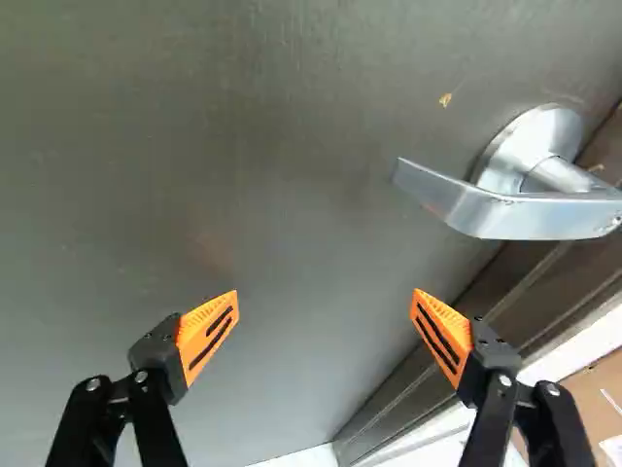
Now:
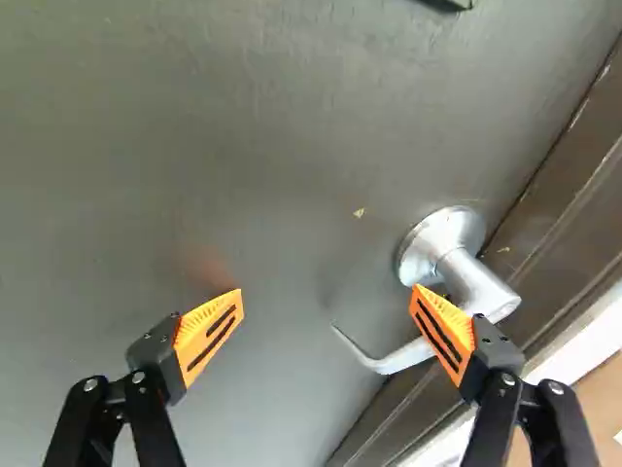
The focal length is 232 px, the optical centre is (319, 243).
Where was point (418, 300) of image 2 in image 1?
moved
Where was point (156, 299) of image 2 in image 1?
[213, 205]
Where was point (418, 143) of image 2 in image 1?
[525, 6]
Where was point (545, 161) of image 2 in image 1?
out of view
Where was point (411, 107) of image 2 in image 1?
out of view
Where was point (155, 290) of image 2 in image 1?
[211, 193]
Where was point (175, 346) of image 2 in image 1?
moved
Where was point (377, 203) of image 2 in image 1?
[465, 92]
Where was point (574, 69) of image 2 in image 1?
out of view
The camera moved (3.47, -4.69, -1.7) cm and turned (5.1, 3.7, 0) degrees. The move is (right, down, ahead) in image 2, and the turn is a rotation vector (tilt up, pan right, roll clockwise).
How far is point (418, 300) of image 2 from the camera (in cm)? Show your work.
Same point in image 1: it moved, so can't triangulate
Depth ≈ 17.2 cm
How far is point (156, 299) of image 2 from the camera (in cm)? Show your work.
Same point in image 1: (213, 205)
Lens distortion: small
With the camera's turn undone = (213, 205) rotated by (-5.1, -3.7, 0) degrees = (196, 225)
Disparity in y = 225 - 299 = -74 px
Pixels from centre = 225 - 243 = -18 px
Depth = (focal length × move down - pixels from centre × move ahead) / disparity = (232 × (-4.69) - (-18) × (-1.7)) / (-74) = (-1088.08 - 30.6) / (-74) = -1118.68 / (-74) = 15.1 cm
